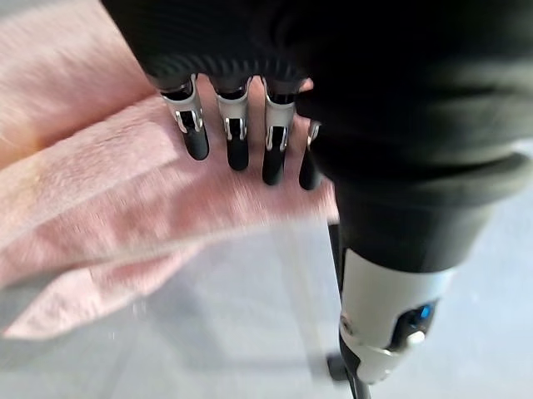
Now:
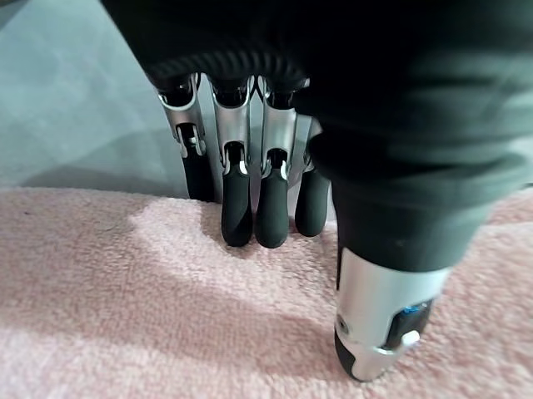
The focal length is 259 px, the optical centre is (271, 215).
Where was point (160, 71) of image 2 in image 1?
on the gripper
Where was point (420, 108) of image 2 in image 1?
on the gripper
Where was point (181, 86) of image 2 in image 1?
on the gripper
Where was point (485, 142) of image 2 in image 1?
on the gripper
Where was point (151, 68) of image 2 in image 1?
on the gripper
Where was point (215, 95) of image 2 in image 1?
on the gripper
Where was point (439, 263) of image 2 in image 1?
on the gripper
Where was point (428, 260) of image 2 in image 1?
on the gripper
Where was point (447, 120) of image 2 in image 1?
on the gripper
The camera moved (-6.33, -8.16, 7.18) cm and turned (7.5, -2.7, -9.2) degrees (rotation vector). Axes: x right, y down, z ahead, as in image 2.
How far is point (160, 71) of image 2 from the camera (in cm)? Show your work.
Match in image 1: it moves with the camera, so can't triangulate
Depth ≈ 7.9 cm
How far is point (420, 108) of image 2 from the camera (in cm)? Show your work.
Match in image 1: it moves with the camera, so can't triangulate
Depth ≈ 4.7 cm
